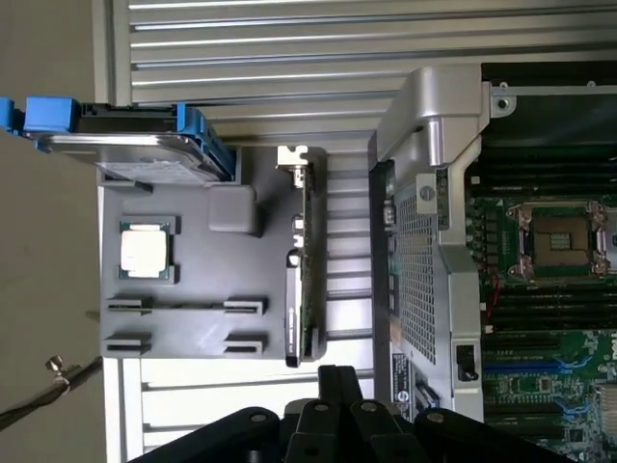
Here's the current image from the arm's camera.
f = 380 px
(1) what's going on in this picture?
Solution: a black gripper is over a ribbed metal surface, with a grey tray of computer parts on the left and an open computer chassis with a green circuit board on the right.
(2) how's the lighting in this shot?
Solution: uneven, with bright glare near the bottom
(3) How much more remote from the camera is the grey parts tray located at (193, 328) than the point located at (301, 280)? Tell me briefly.
Solution: About 0.070 meters further away.
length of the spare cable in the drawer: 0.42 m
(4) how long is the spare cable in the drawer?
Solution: the spare cable is 0.42 m long.
(5) Quick one: depth of the spot at pixel (445, 310)? Tell me briefly.
Solution: Its depth is about 0.213 meters.
